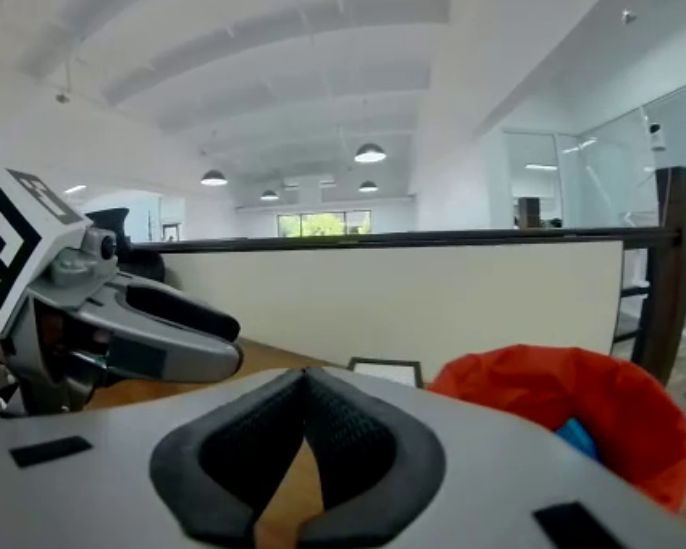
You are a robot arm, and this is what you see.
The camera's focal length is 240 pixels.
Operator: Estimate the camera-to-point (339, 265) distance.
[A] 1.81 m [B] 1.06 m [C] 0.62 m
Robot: [C] 0.62 m
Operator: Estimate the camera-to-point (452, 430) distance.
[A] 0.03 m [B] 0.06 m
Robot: [B] 0.06 m
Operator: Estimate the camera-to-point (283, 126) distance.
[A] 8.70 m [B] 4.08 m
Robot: [B] 4.08 m
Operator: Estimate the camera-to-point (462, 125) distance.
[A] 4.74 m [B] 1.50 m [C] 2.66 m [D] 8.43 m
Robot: [C] 2.66 m
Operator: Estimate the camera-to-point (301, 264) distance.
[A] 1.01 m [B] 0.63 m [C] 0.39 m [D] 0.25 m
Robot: [B] 0.63 m
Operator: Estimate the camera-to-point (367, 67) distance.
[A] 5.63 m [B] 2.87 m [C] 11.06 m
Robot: [B] 2.87 m
